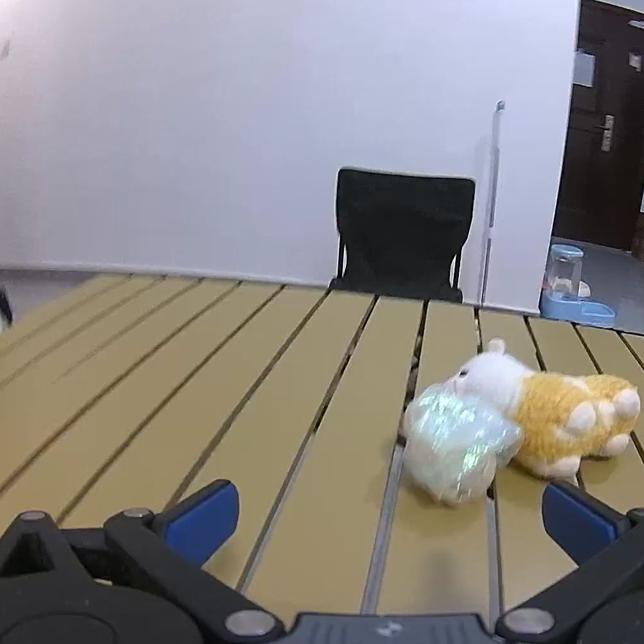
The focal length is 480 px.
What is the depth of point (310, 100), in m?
1.491
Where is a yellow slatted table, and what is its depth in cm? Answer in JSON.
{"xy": [138, 401], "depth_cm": 32.4}
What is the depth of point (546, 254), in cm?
164.9
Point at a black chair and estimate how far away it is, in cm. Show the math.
Location: (401, 235)
Edges: (337, 230), (465, 241)
Apparent size = sqrt((465 - 337)**2 + (241 - 230)**2) = 128 px
Actual size ~ 34.0 cm
Depth = focal length * actual size / apparent size = 480 * 34.0 / 128 = 127.5 cm
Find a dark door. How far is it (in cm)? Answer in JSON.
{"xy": [605, 127], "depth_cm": 327.4}
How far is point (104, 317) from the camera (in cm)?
46.2
